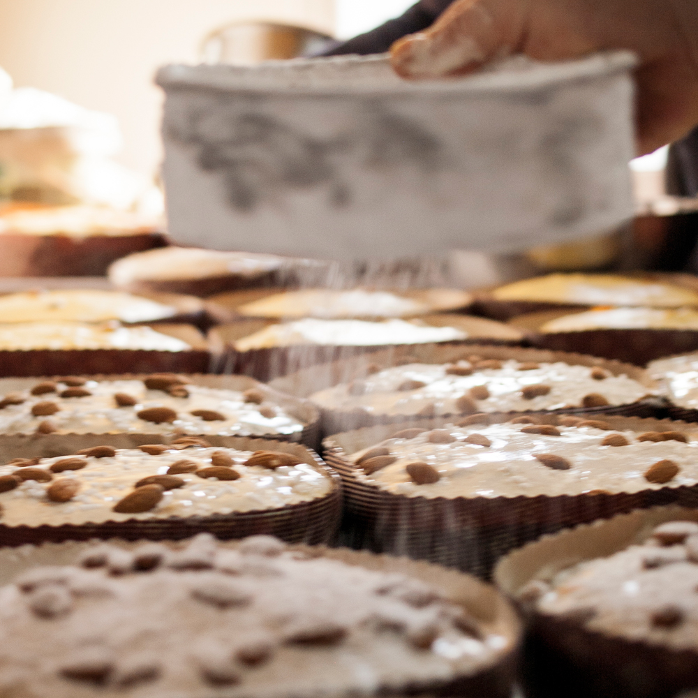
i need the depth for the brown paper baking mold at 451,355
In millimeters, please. 679
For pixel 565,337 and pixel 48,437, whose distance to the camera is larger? pixel 565,337
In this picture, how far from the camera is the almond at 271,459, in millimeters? 490
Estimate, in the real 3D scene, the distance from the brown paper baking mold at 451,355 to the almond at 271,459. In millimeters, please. 213
